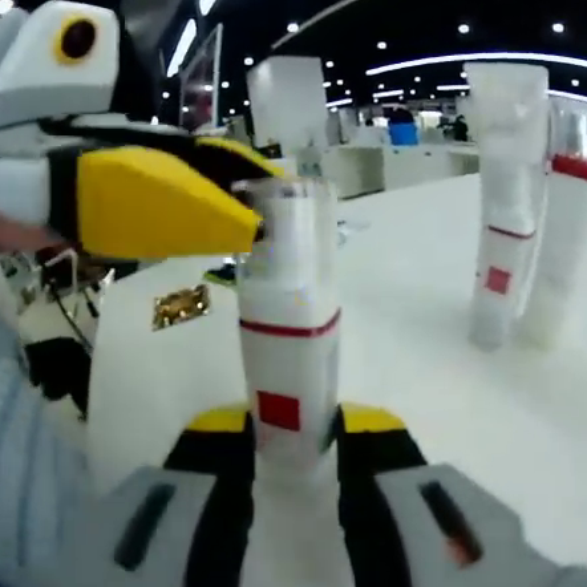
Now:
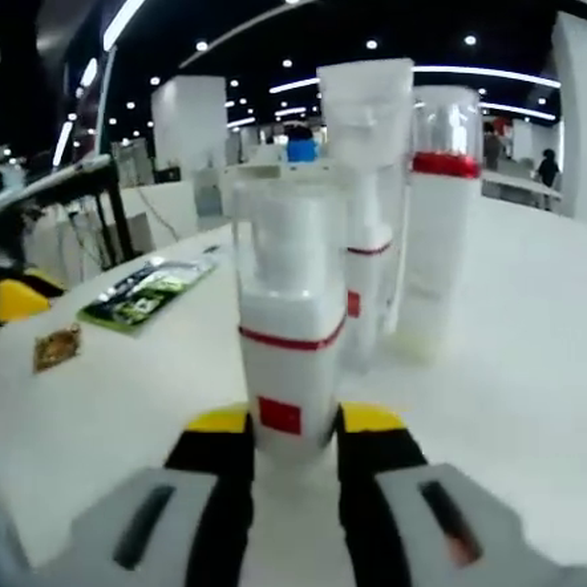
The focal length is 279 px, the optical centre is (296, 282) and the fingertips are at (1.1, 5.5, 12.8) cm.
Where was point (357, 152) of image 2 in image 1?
[505, 146]
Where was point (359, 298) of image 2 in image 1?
[508, 276]
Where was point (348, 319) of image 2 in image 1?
[491, 295]
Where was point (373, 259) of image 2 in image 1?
[522, 243]
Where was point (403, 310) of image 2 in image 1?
[533, 295]
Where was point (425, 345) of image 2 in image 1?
[549, 333]
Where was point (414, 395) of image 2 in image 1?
[530, 381]
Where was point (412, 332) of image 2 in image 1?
[539, 318]
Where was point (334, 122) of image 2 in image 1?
[481, 117]
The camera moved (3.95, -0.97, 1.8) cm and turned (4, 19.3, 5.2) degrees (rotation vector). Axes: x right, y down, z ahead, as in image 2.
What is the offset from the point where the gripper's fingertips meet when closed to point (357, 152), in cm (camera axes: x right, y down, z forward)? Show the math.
Same point in image 1: (505, 146)
Lens distortion: too large to triangulate
Depth ≈ 14.2 cm
Right of the camera ≈ 3.4 cm
Down from the camera ≈ -7.3 cm
From the fingertips = (right, down, depth) − fingertips = (3.4, -7.3, 14.2) − (1.1, 5.5, 12.8) = (2.3, -12.8, 1.4) cm
Between the fingers? no
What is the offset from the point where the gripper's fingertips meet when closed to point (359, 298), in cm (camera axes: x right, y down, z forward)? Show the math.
Same point in image 1: (508, 276)
Lens distortion: too large to triangulate
Depth ≈ 14.4 cm
Right of the camera = (x − centre x) × depth / focal length = (359 − 296) × 14.4 / 279 = 3.3 cm
Down from the camera = (y − centre y) × depth / focal length = (298 − 282) × 14.4 / 279 = 0.8 cm
From the fingertips = (right, down, depth) − fingertips = (3.3, 0.8, 14.4) − (1.1, 5.5, 12.8) = (2.2, -4.7, 1.6) cm
Between the fingers? no
